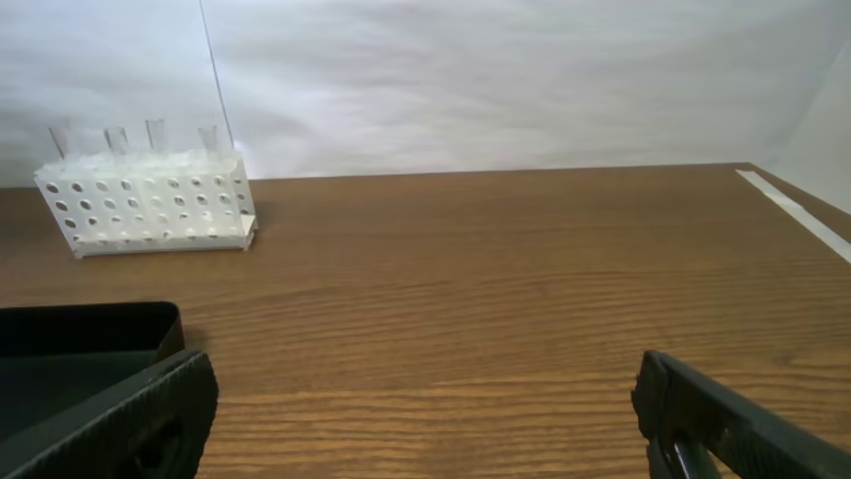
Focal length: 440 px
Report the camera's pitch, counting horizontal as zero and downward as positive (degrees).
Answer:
32
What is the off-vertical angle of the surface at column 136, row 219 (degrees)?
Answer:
1
